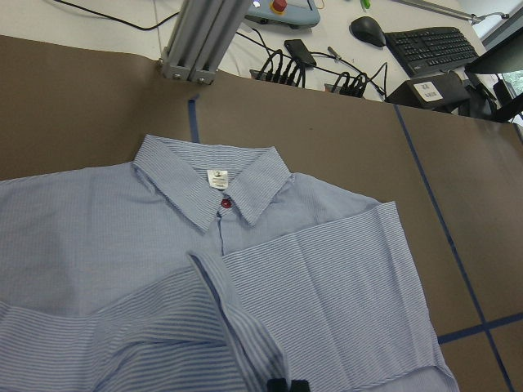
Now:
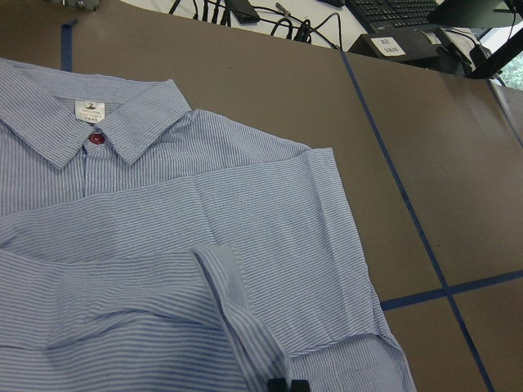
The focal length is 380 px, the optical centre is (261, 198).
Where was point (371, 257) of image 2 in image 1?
[428, 299]
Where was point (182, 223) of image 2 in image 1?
[292, 274]
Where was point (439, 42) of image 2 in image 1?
[467, 79]
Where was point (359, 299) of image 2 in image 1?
[423, 337]
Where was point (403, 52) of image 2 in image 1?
[440, 96]
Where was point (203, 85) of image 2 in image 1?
[293, 148]
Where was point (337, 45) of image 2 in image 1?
[382, 88]
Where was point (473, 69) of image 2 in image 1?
[498, 106]
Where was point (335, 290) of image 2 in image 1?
[405, 329]
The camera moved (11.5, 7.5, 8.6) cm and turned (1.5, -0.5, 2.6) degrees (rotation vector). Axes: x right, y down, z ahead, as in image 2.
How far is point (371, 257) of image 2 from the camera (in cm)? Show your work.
In image 1: (428, 299)
Lens distortion: small
Corrected for the turn = (428, 299) rotated by (-1.5, 0.5, -2.6) degrees = (438, 302)
Shift in x = 438 - 371 = 67 px
Pixels from centre = 438 - 261 = 177 px
Depth = (focal length · move right - pixels from centre · move ahead) / shift = (380 · 11.5 - 177 · 8.6) / 67 = (4370 - 1522.2) / 67 = 2847.8 / 67 = 42.5 cm
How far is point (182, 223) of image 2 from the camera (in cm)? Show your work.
In image 1: (292, 274)
Lens distortion: small
Corrected for the turn = (292, 274) rotated by (-1.5, 0.5, -2.6) degrees = (299, 283)
Shift in x = 299 - 182 = 117 px
Pixels from centre = 299 - 261 = 38 px
Depth = (focal length · move right - pixels from centre · move ahead) / shift = (380 · 11.5 - 38 · 8.6) / 117 = (4370 - 326.8) / 117 = 4043.2 / 117 = 34.6 cm
